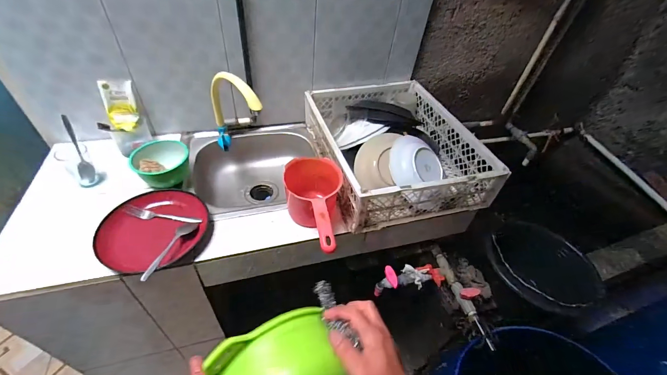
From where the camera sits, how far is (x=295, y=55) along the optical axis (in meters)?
0.89

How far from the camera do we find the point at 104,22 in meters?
0.71

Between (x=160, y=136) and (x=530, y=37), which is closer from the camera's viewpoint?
(x=160, y=136)

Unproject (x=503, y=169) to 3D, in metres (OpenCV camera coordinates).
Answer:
(0.416, -0.044, 0.743)

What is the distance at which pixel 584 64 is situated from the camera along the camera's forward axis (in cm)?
132.5

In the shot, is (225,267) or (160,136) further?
(160,136)

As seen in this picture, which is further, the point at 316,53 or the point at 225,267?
the point at 316,53

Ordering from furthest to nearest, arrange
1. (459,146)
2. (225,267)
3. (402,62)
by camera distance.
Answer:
(402,62)
(459,146)
(225,267)

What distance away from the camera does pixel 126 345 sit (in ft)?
2.62

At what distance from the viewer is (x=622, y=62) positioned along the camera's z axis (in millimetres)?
1283

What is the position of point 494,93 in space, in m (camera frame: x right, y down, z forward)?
(0.649, -0.380, 1.220)

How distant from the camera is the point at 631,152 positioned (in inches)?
55.63

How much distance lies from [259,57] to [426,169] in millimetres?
559

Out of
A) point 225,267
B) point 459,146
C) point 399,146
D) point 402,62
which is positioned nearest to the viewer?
point 225,267

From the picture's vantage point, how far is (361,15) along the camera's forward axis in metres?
0.87

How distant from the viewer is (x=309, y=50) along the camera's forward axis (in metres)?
0.89

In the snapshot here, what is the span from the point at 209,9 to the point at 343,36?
0.36 meters

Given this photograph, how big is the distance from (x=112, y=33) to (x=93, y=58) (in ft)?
0.29

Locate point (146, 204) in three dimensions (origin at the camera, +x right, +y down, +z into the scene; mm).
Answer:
(-445, 40, 721)

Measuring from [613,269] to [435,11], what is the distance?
1.04 meters

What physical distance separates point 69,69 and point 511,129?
152.6cm

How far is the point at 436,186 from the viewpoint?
72.7 centimetres

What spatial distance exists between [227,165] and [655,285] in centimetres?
138.0
